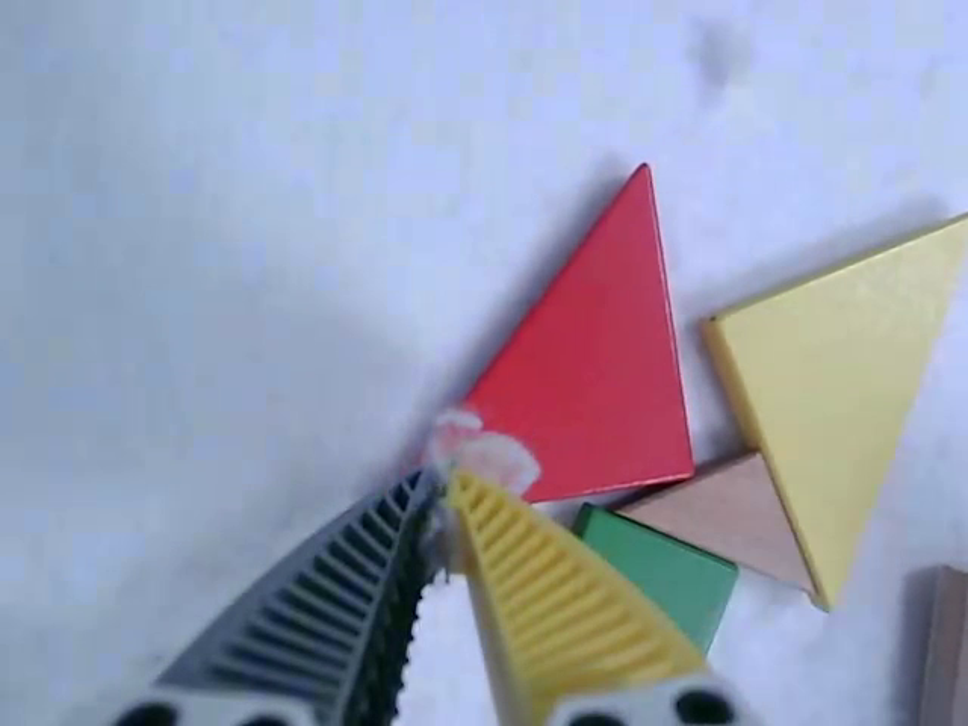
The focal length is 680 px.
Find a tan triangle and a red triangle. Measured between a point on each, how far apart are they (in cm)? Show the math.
Tan triangle: pixel (729, 515), depth ≈ 14.4 cm
Red triangle: pixel (593, 371), depth ≈ 14.1 cm
Difference in the image plane ≈ 4.2 cm
Depth difference = 14.4 - 14.1 = 0.3 cm
Straight-line distance = √(difference in the image plane² + depth difference²) = √(4.2² + 0.3²) = 4.2 cm
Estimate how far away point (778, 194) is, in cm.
15.4
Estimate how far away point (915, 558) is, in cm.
15.6
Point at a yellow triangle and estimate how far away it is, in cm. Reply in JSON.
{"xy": [832, 378], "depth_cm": 14.5}
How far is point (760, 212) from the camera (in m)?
0.154
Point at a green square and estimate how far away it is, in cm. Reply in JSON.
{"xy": [666, 569], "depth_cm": 14.2}
